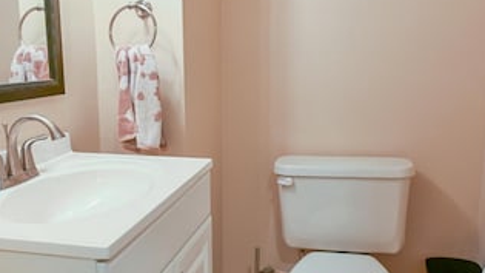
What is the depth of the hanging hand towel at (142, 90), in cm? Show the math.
Edge pixels: (137, 44), (141, 150)
Real span: about 35.9 cm
Apparent span = sqrt((141 - 137)^2 + (150 - 44)^2) = 106 px
Focal length: about 450 px
Depth = focal length * real span / apparent span = 450 * 35.9 / 106 = 152.4 cm
